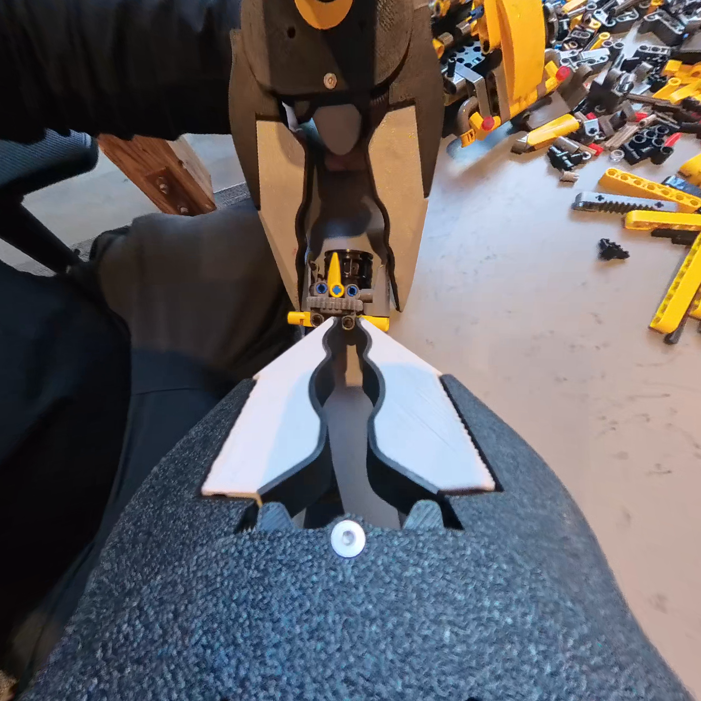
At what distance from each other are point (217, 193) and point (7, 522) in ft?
4.139

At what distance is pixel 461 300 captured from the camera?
18.9cm

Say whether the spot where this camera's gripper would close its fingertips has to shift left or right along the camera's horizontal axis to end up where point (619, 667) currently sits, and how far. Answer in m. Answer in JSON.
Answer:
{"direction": "right", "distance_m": 0.036}

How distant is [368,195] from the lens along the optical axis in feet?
0.739

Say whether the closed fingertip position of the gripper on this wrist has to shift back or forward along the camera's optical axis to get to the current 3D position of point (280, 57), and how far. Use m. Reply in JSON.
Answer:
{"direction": "back", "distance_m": 0.021}

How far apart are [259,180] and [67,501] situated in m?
0.286

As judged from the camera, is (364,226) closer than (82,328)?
Yes

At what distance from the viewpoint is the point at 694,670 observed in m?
0.123

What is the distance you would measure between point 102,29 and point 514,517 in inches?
14.29

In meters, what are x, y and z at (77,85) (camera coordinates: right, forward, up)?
(-0.217, 0.233, 0.210)

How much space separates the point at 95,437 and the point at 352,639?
306 millimetres

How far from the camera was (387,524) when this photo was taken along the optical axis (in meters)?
0.156

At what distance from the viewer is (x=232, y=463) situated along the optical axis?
6.9 centimetres

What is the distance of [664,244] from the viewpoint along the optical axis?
0.181m

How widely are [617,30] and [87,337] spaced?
51.9 cm

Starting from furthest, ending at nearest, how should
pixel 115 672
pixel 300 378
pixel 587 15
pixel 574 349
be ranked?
pixel 587 15, pixel 574 349, pixel 300 378, pixel 115 672

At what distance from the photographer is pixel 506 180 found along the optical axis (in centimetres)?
21.2

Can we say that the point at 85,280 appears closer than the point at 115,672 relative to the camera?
No

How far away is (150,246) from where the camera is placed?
1.155ft

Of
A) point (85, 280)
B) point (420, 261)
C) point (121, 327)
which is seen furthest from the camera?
point (85, 280)

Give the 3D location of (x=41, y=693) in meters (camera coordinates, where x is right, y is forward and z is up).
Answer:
(-0.041, 0.039, -0.046)

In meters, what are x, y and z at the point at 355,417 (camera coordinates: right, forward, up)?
(0.003, 0.176, -0.040)

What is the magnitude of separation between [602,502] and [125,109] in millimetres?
433

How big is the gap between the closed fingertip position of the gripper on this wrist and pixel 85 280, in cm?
37.6

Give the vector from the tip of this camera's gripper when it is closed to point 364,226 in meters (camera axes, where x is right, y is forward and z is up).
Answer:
(0.011, 0.064, 0.077)

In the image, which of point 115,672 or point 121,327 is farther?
point 121,327

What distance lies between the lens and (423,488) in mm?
64
